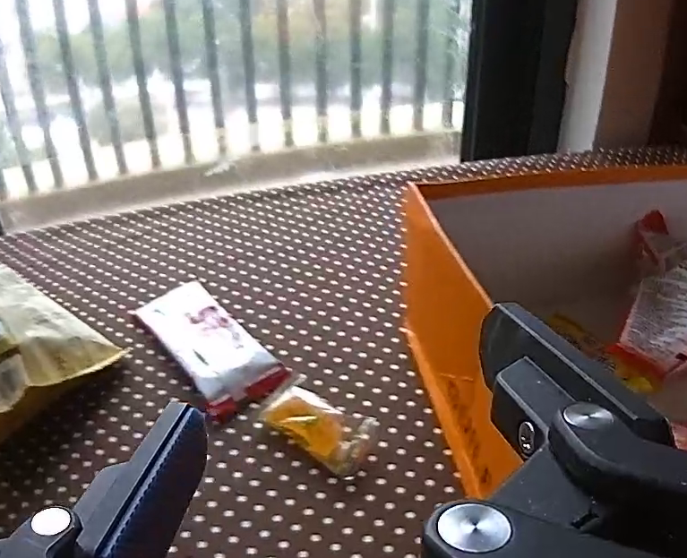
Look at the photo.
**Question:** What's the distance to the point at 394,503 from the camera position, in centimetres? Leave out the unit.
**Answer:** 27.2

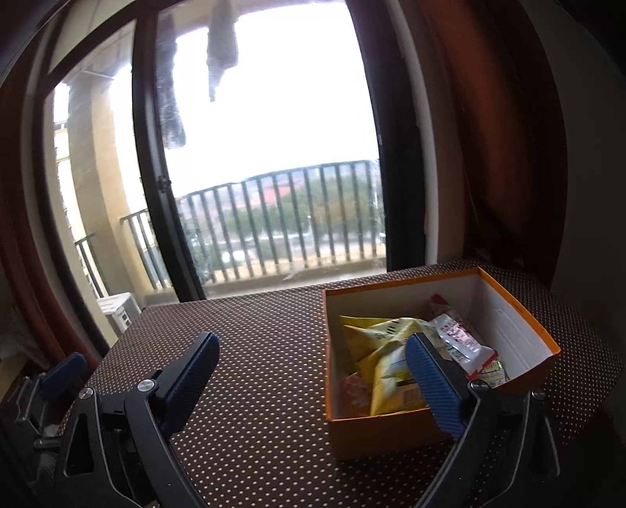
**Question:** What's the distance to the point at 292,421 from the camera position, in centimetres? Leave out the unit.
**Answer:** 29.0

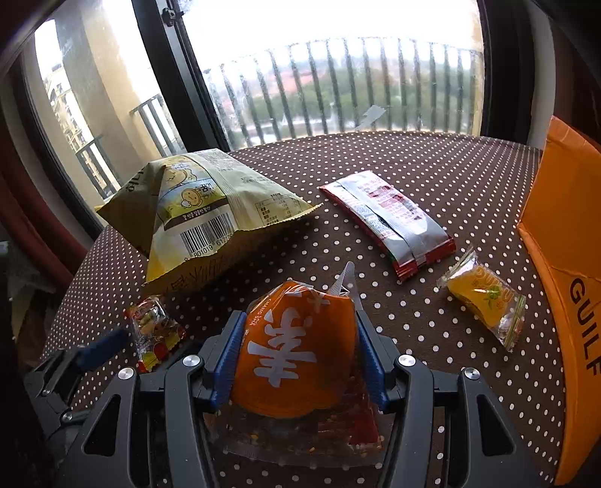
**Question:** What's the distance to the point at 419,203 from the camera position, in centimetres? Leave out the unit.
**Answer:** 19.0

